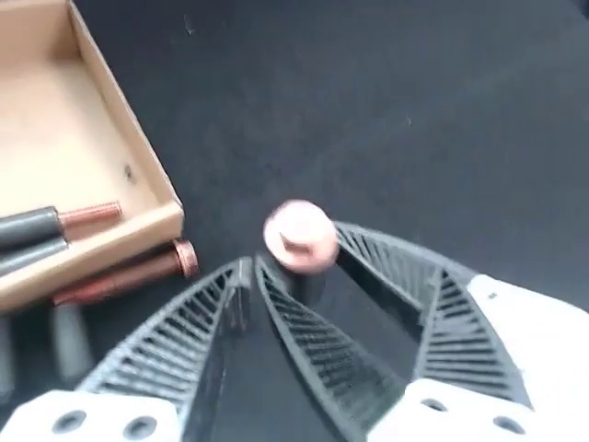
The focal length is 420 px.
The camera is separated from the spot at <173, 124> by 27 cm.
The Euclidean distance from the spot at <497, 294> to the spot at <524, 254> measures 23 cm.
Of the spot at <18, 85> and the spot at <524, 254>, the one nearer the lens is the spot at <18, 85>.
Looking through the camera, the spot at <323, 92> is about 32 cm away.
From the camera, the spot at <458, 159> is more distant than the spot at <497, 294> by 22 cm.
The spot at <485, 325> lies at roughly 10 cm from the camera.
